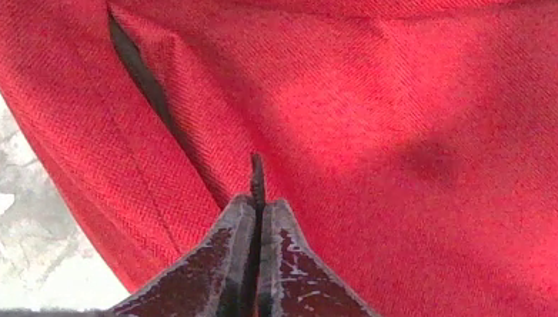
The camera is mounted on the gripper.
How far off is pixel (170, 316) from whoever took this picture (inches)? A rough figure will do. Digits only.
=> 3
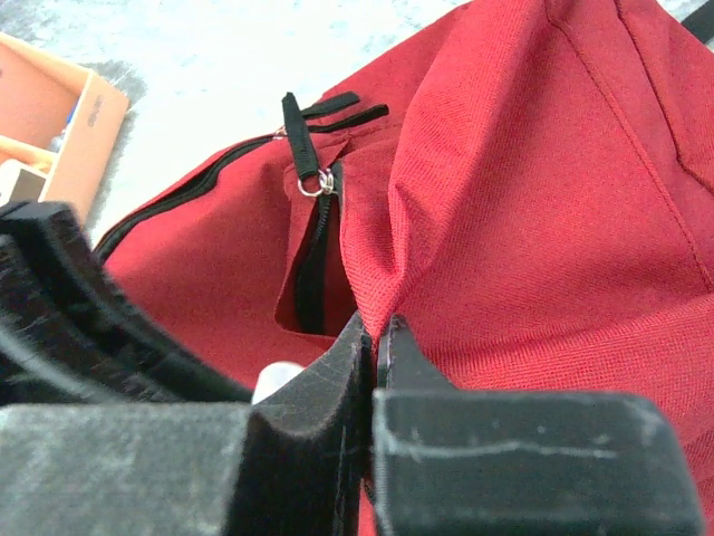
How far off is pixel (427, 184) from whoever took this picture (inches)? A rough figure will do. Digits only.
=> 6
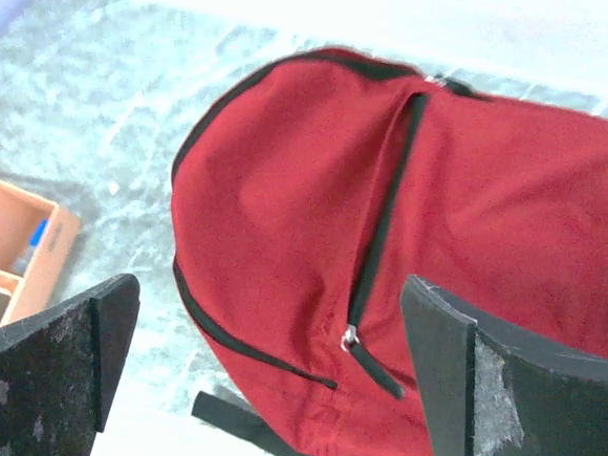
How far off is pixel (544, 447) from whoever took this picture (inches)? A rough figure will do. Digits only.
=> 3
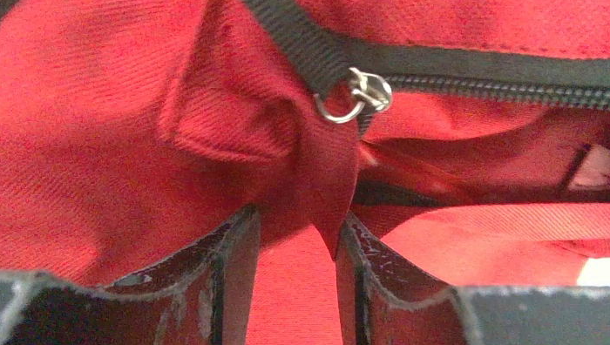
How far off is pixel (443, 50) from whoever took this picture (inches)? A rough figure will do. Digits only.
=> 4
